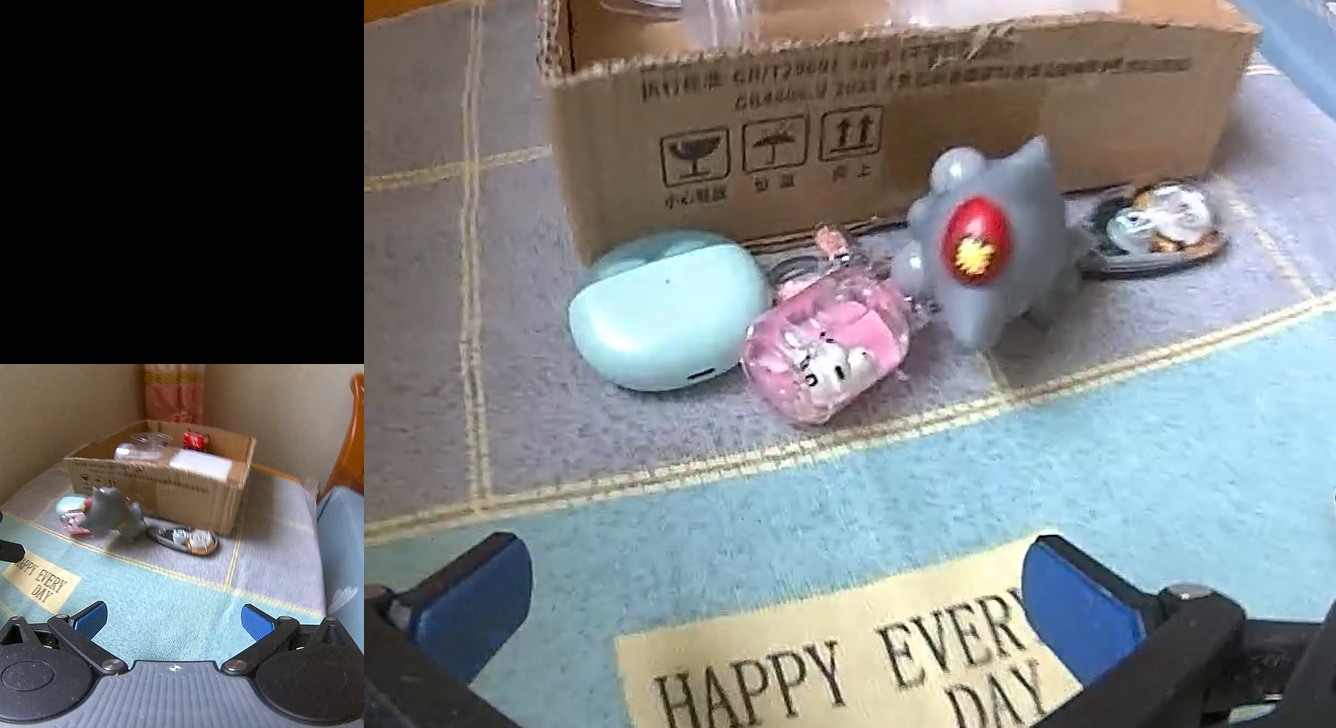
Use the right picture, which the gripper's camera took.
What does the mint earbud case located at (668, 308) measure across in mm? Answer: 58 millimetres
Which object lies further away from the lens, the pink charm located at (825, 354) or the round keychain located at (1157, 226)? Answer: the round keychain
